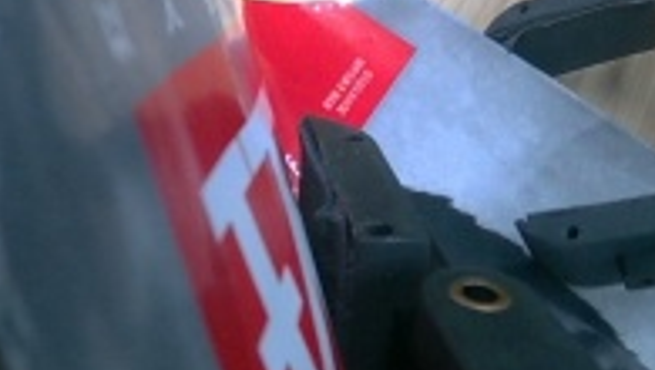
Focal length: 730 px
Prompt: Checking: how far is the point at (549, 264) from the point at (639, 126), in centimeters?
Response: roughly 8.1 centimeters

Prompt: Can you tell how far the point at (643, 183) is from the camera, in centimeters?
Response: Around 19.6 centimeters.

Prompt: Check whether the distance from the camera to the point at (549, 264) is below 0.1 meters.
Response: no

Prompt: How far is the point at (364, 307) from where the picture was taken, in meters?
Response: 0.087 meters.

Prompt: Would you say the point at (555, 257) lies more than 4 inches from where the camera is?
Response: yes

